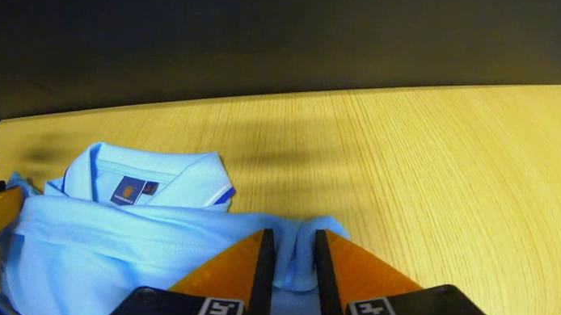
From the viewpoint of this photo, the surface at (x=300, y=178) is 0.204 metres away.
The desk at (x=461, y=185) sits 0.176 metres from the camera.
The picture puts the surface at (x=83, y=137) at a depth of 0.244 metres.
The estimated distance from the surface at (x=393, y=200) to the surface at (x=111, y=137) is 0.280 metres.
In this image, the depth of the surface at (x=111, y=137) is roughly 0.240 metres.
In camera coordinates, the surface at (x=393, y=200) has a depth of 0.181 metres.
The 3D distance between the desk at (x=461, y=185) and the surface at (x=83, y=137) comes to 0.392 metres.
